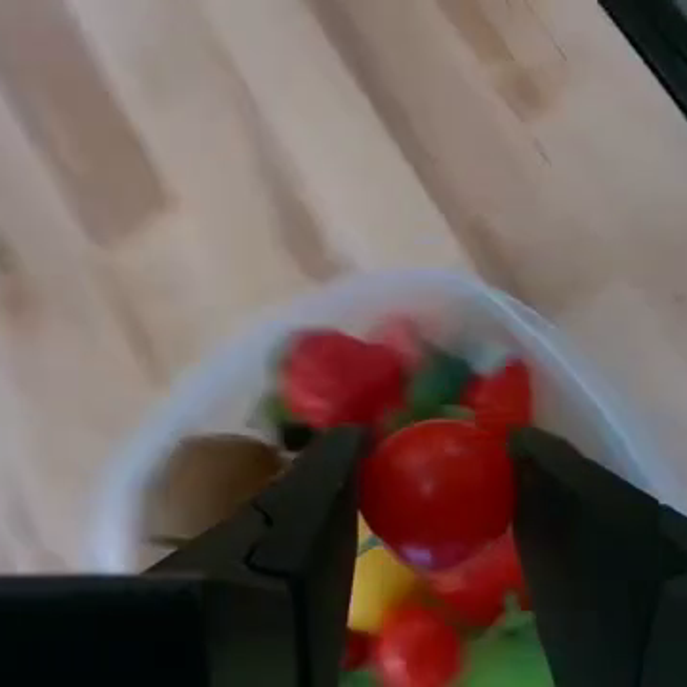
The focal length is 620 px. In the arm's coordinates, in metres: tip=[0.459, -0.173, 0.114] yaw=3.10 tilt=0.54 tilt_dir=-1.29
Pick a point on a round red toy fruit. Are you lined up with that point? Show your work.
Round red toy fruit: at (436, 487)
Where the gripper would land: (445, 457)
Gap right in the image ≈ 0.000 m
Gap up in the image ≈ -0.004 m
Image right, in the arm's axes = (cos(yaw), sin(yaw)) = (cos(3.10), sin(3.10)) = (-0.999, 0.042)
Image up, in the arm's axes = (-sin(yaw), cos(yaw)) = (-0.042, -0.999)
Move = gap right × image right + gap up × image up = 0.000 × (-0.999, 0.042) + (-0.004) × (-0.042, -0.999) = (0.000, 0.004) m
Goal = tip + move = (0.459, -0.173) + (0.000, 0.004) = (0.459, -0.169) m
Length of the move = √(0.000² + 0.004²) = 0.004 m
Lined up (within 0.02 m)? 0.004 < 0.02, so yes
